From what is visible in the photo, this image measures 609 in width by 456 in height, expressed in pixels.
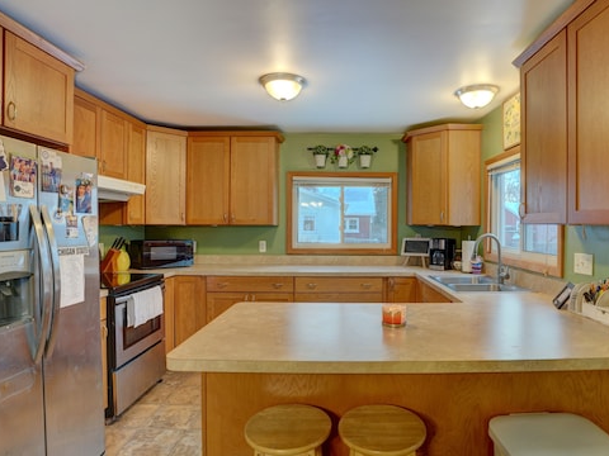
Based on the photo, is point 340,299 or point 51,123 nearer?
point 51,123

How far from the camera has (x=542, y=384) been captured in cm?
131

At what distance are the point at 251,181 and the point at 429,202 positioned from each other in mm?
1735

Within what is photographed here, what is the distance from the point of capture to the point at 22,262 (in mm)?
1653

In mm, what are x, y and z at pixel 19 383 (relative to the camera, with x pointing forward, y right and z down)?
(1675, -1185, 652)

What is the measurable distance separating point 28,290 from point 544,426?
6.80 ft

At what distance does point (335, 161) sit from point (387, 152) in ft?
1.84

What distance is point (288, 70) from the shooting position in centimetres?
234

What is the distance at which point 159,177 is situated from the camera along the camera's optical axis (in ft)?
11.9

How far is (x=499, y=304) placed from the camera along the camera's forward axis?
6.12 feet

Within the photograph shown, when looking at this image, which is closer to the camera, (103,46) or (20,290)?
(20,290)

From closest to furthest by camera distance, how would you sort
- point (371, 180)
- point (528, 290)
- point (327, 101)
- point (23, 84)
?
point (23, 84), point (528, 290), point (327, 101), point (371, 180)

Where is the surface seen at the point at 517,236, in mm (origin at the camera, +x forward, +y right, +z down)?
(2764, 1677, 64)

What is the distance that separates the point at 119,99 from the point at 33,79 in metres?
0.97

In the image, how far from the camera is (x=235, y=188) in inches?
147

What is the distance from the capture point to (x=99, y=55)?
2.26 m

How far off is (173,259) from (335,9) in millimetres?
2740

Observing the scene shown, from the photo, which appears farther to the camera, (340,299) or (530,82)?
(340,299)

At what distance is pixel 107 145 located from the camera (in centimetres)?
307

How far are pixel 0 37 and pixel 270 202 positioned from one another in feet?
7.31

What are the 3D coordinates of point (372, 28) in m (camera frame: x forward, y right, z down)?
(1.81, 0.34, -0.99)

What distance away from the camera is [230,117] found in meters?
3.40

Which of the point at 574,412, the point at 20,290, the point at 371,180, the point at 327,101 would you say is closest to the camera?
the point at 574,412
